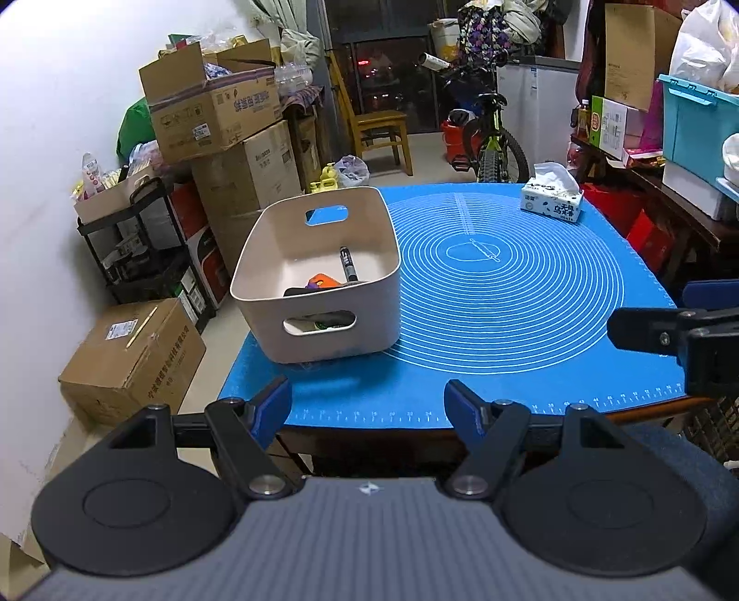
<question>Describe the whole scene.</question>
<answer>A cluttered room has a table with a blue mat printed with white concentric rings, and a beige bin and a tissue box stand on it. Cardboard boxes are stacked along the left wall, and a wooden chair and a bicycle are at the back. Black and blue gripper parts fill the bottom of the view.</answer>
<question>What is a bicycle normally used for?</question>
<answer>It is ridden to get from place to place or for exercise.</answer>
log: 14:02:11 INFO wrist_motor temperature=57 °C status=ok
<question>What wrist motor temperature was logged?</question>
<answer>57 °C</answer>
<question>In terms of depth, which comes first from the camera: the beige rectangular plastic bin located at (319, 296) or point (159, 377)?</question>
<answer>the beige rectangular plastic bin located at (319, 296)</answer>
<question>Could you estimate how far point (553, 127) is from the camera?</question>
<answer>136.9 cm</answer>
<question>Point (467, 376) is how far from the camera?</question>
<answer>38.5 cm</answer>
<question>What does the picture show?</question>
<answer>It shows a gripper facing a blue-covered table with a beige bin on it, in a room full of boxes and household items.</answer>
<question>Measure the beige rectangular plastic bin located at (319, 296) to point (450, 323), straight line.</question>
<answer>19.5 cm</answer>
